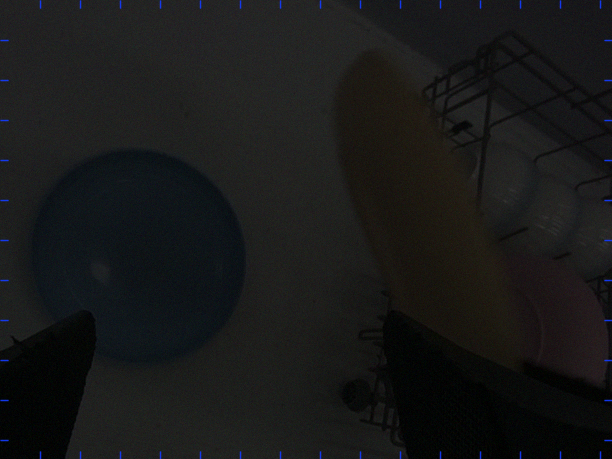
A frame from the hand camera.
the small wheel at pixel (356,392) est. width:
1.4 inches
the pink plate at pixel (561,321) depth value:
15.6 inches
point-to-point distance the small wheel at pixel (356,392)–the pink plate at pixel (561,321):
8.2 inches
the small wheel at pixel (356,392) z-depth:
20.1 inches
